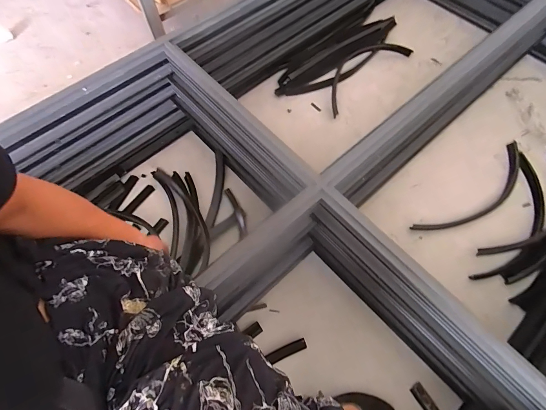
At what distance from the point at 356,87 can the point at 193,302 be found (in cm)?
100.2

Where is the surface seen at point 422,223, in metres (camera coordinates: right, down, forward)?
(0.442, 0.055, 0.930)

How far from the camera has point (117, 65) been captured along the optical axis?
2.560 feet

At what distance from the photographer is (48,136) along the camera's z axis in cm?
76.8

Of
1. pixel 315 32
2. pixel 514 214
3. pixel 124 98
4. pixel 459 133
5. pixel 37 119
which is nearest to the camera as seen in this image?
pixel 37 119

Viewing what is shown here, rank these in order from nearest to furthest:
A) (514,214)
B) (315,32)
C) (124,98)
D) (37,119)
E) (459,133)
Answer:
(37,119), (124,98), (514,214), (459,133), (315,32)

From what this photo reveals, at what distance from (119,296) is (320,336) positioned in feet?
1.82

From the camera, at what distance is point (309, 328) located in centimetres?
79.4

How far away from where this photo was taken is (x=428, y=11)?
4.340 feet

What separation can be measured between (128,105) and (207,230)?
15.98 inches

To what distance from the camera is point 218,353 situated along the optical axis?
0.35 m

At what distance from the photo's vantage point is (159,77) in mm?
869

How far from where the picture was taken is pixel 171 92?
36.53 inches

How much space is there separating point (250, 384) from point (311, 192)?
15.14 inches

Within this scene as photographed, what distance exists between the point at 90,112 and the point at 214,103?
1.037 feet

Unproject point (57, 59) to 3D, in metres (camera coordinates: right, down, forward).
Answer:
(-0.834, -0.563, 1.217)

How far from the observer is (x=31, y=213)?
353mm

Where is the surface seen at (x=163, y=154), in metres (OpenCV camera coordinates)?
(-0.364, -0.169, 1.045)

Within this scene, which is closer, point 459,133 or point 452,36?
point 459,133

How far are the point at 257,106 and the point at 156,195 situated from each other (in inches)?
18.44

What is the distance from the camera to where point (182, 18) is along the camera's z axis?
1188mm

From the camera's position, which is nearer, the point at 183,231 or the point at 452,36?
the point at 183,231

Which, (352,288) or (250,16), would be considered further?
(250,16)
